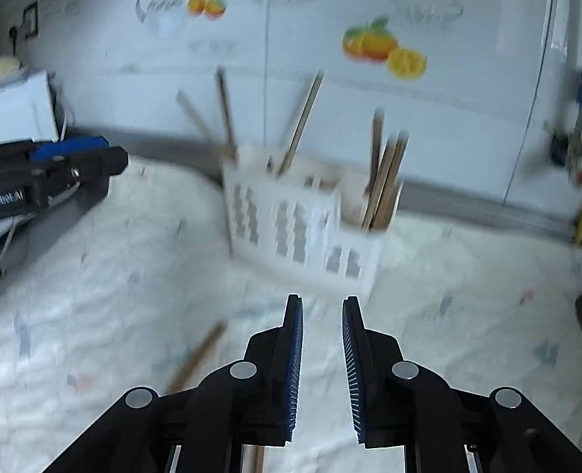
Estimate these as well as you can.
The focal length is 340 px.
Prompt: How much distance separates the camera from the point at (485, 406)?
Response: It's about 6.4 cm away.

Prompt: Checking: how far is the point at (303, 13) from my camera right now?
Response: I'd estimate 33.7 cm.

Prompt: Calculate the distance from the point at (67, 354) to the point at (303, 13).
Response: Just about 47.5 cm.

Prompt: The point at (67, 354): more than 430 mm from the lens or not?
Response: nope

